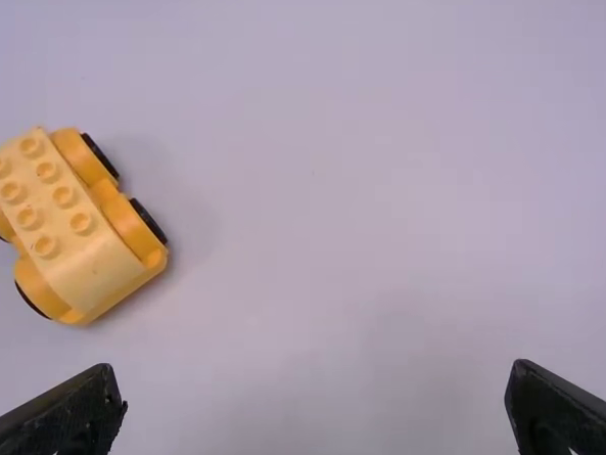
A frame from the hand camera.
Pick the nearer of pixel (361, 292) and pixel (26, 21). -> pixel (361, 292)
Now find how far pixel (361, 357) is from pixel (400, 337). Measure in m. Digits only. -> 0.021
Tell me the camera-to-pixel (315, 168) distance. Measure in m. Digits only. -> 0.222
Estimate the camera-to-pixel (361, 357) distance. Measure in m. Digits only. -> 0.183
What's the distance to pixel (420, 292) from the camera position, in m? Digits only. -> 0.195
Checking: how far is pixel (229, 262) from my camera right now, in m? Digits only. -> 0.201
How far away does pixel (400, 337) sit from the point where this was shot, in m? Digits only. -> 0.187
